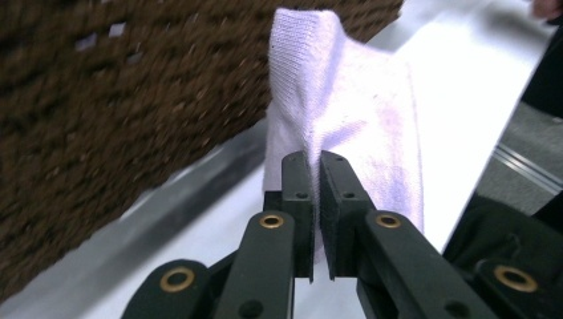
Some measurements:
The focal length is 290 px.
Point (101, 63) is at a depth of 3.5 inches.
Point (384, 137) is at a depth of 4.7 inches.
Point (97, 215) is at a depth of 5.3 inches.
Point (53, 196) is at a depth of 4.2 inches.
Point (39, 140) is at a depth of 3.5 inches.
Point (534, 153) is at a depth of 43.0 inches.
Judging by eye, point (361, 247) is 2.9 inches from the camera.
Taking depth into account, point (534, 153) and point (53, 196) are 56.7 inches apart.
